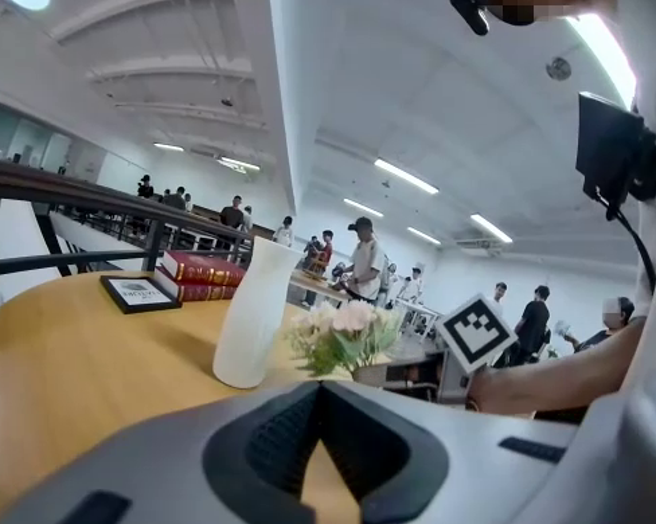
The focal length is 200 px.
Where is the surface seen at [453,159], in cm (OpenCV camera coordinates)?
(217.1, -181.9, 310.2)

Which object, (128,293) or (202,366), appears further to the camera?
(128,293)

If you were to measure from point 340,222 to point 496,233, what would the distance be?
3580 millimetres

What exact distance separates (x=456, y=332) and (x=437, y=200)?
17.234 ft

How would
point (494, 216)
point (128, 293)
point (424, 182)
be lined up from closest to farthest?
point (128, 293)
point (424, 182)
point (494, 216)

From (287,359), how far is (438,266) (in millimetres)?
6287

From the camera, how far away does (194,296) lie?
47.2 cm

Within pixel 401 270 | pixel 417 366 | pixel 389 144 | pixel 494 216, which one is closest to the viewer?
pixel 417 366

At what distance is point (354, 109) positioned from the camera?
2.85 meters

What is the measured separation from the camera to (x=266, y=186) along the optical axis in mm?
5342

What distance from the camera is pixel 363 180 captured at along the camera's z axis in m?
4.83

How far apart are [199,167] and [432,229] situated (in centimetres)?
670.9

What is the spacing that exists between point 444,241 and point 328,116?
4.29m

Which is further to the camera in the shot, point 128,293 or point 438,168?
point 438,168

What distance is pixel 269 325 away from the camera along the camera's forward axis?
0.853 feet

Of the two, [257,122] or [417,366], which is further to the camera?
[257,122]

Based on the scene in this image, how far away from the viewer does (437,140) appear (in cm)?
286.3

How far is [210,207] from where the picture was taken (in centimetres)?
492.0

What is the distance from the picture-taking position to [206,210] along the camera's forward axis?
4.85 m

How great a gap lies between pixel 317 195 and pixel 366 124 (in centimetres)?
261.8

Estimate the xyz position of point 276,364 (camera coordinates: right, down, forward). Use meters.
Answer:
(-0.101, 0.202, 0.359)

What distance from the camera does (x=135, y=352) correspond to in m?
0.21

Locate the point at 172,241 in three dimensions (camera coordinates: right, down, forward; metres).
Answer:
(-2.841, -0.450, 3.174)
